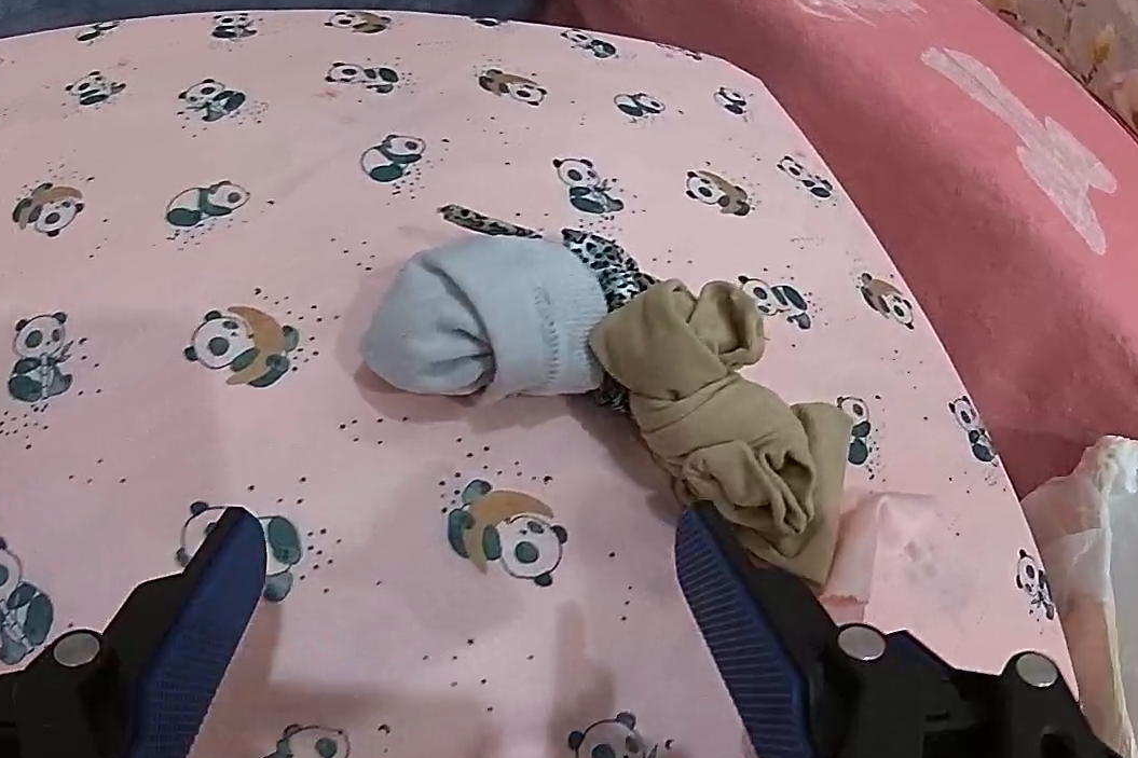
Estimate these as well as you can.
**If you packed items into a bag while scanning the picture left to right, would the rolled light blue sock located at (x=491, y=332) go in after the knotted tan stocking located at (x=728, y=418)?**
no

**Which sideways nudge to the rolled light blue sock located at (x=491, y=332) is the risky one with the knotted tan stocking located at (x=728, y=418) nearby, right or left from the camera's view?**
right

